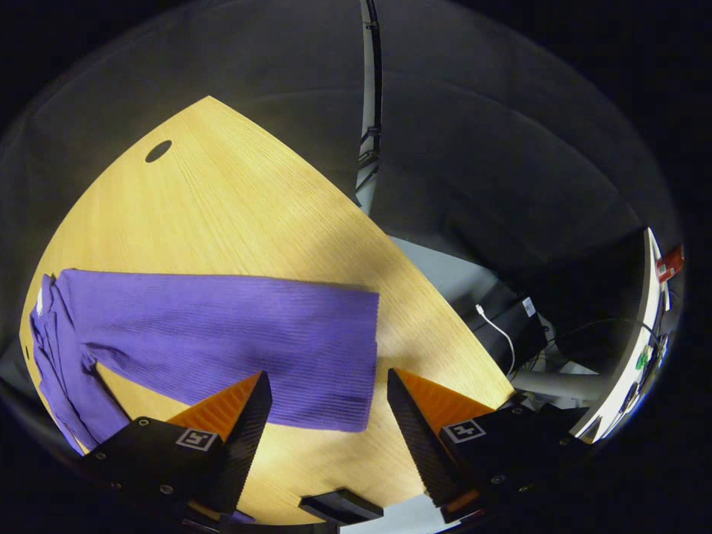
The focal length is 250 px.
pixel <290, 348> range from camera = 173 millimeters
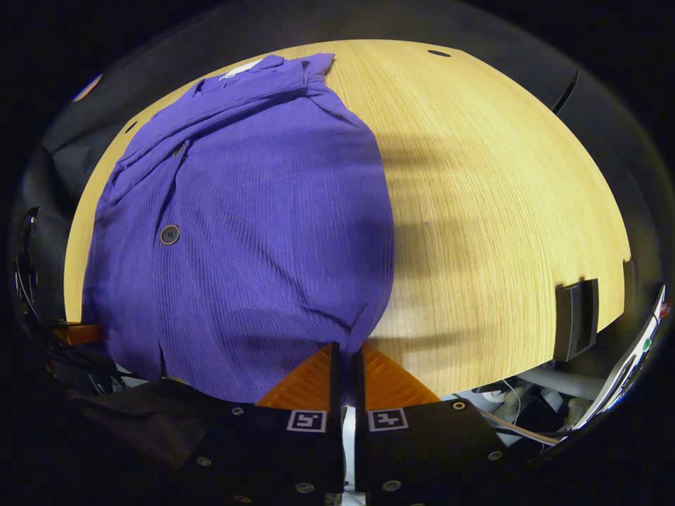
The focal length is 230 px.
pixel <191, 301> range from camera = 136 millimeters
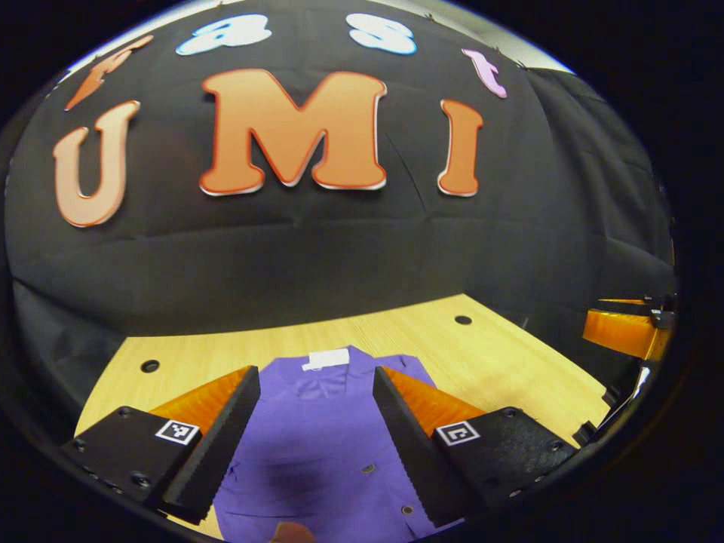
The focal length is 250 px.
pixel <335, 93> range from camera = 344 millimeters
